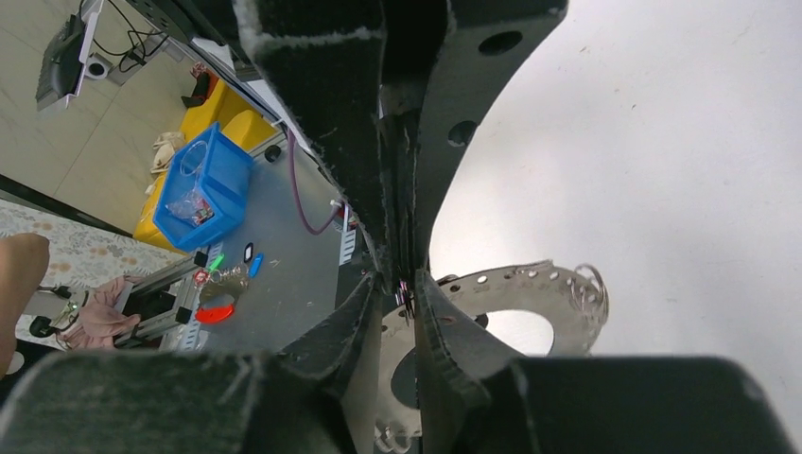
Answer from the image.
**Measured side to side, is the blue bin near [218, 163] larger than 20 centimetres? Write 1 for yes and 0 for no.**
1

